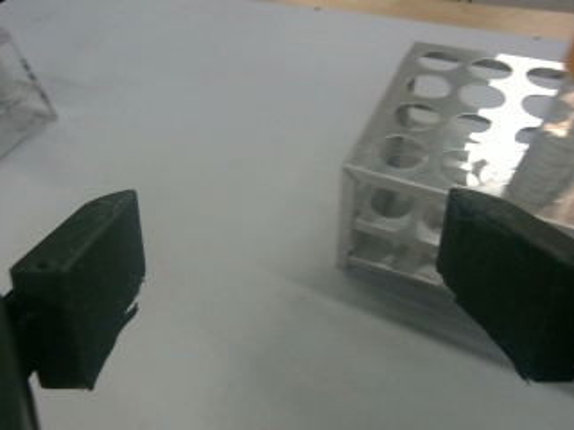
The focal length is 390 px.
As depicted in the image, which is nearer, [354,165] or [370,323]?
[354,165]

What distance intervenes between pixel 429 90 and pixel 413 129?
3.9 cm

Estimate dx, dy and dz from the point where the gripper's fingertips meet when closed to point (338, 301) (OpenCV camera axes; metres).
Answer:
(0.023, 0.036, 0.081)

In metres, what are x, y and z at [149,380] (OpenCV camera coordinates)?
(-0.062, 0.075, 0.173)

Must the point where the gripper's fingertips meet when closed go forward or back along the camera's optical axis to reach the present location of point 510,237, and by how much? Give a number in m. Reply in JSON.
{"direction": "back", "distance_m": 0.034}

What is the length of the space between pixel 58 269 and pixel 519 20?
471mm

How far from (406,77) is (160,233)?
0.156m

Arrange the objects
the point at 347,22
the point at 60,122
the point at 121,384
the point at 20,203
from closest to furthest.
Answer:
the point at 121,384 < the point at 20,203 < the point at 60,122 < the point at 347,22

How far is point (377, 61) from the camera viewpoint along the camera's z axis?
0.331m

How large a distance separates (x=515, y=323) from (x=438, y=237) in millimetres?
82

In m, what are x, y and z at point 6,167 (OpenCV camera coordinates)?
(-0.206, -0.035, 0.272)

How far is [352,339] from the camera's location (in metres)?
0.182

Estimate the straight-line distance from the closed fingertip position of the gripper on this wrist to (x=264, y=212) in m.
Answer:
0.121

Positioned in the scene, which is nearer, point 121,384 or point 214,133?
point 121,384

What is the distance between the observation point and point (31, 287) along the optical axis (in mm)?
62

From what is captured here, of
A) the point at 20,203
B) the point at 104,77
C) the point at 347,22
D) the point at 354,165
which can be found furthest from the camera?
the point at 347,22

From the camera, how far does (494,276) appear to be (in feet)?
0.273

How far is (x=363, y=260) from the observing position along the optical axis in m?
0.191

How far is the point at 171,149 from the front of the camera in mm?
274

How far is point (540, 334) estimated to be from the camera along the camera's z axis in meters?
0.074

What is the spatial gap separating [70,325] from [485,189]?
5.23 inches

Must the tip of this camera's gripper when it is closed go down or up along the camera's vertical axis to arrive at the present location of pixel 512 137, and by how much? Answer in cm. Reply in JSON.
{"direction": "up", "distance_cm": 3.7}

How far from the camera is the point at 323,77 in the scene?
32.1cm

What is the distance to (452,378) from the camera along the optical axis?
0.553ft

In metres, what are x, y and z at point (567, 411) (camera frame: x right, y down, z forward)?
(0.110, 0.077, 0.159)

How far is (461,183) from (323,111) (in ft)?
0.551

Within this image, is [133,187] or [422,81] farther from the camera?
[133,187]
